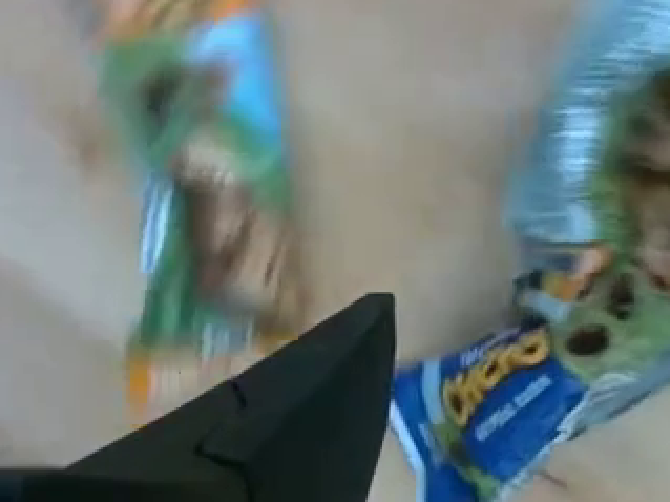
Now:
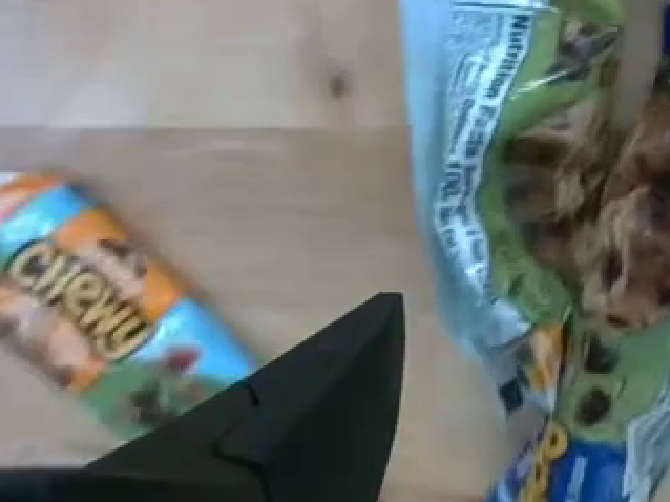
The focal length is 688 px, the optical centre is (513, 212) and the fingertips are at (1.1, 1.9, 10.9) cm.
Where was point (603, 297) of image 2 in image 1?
[659, 255]
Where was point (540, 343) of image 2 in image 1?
[588, 260]
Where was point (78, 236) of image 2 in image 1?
out of view
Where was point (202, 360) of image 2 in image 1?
[237, 85]
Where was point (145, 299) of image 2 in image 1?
out of view
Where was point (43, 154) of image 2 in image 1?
out of view
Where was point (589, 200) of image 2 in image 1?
out of view
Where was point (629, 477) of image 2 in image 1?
[570, 418]
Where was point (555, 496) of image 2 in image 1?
[496, 397]
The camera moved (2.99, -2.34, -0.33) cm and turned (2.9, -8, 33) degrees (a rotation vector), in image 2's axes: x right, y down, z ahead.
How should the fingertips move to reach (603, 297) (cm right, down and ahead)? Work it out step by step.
Match in image 1: (659, 255)
Lens distortion: small
Without the rotation = (659, 255) rotated by (-2.9, 8, -33) degrees = (768, 173)
Parallax in x = 768 - 603 = 165 px
Pixels from centre = 768 - 513 = 255 px
Depth = (focal length * move right - pixels from centre * move ahead) / parallax = (688 * 2.99 - 255 * (-0.33)) / 165 = (2057.12 - (-84.15)) / 165 = 2141.27 / 165 = 13.0 cm
Right of the camera = (x - centre x) * depth / focal length = (603 - 513) * 13.0 / 688 = 1.7 cm
Down from the camera = (y - centre y) * depth / focal length = (297 - 212) * 13.0 / 688 = 1.6 cm
From the fingertips = (right, down, depth) - fingertips = (1.7, 1.6, 13.0) - (1.1, 1.9, 10.9) = (0.6, -0.3, 2.1) cm
Would closing now pinch that exact spot? no
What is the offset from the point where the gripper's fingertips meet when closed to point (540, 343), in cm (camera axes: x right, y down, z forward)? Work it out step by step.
Match in image 1: (588, 260)
Lens distortion: small
Without the rotation = (588, 260) rotated by (-2.9, 8, -33) degrees = (707, 217)
Parallax in x = 707 - 540 = 167 px
Pixels from centre = 707 - 513 = 194 px
Depth = (focal length * move right - pixels from centre * move ahead) / parallax = (688 * 2.99 - 194 * (-0.33)) / 167 = (2057.12 - (-64.02)) / 167 = 2121.14 / 167 = 12.7 cm
Right of the camera = (x - centre x) * depth / focal length = (540 - 513) * 12.7 / 688 = 0.5 cm
Down from the camera = (y - centre y) * depth / focal length = (343 - 212) * 12.7 / 688 = 2.4 cm
From the fingertips = (right, down, depth) - fingertips = (0.5, 2.4, 12.7) - (1.1, 1.9, 10.9) = (-0.6, 0.5, 1.8) cm
Would closing now pinch that exact spot? maybe
